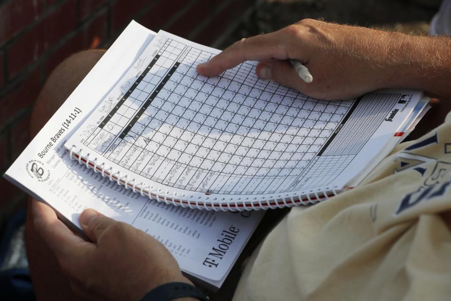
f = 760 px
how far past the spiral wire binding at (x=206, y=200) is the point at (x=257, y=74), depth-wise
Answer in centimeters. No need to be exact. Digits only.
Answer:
11
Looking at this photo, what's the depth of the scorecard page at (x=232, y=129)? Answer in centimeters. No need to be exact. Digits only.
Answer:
74
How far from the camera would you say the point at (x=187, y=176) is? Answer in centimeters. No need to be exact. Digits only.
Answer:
71
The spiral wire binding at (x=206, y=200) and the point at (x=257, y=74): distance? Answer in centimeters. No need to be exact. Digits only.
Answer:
17
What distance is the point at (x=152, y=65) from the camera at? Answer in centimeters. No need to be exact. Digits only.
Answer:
78
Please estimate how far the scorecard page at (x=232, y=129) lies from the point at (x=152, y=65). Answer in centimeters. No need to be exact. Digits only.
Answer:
11
